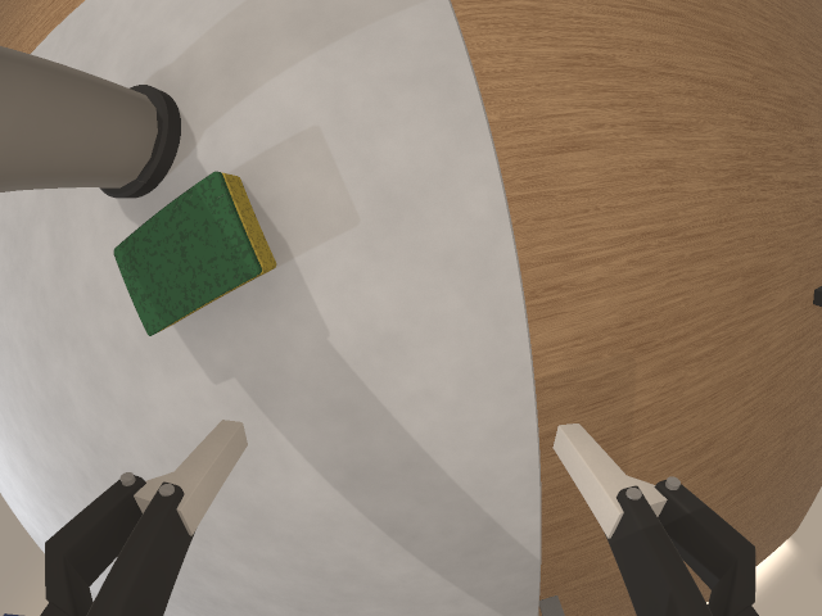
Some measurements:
[request] Left/right offset of the sponge with respect to the end effector? Roughly is fine. Spell it out.
[reply] left thirteen centimetres
[request] How far off is pixel [139, 407] from the hand's fingertips? Roughly is fine. Spell it out.
[reply] twenty-nine centimetres
[request] Pixel [323, 16] left of the gripper? (Y/N)
[reply] Y
[request] Is the fingertip distance to pixel [496, 421] shorter than 6.7 centimetres? (Y/N)
[reply] N
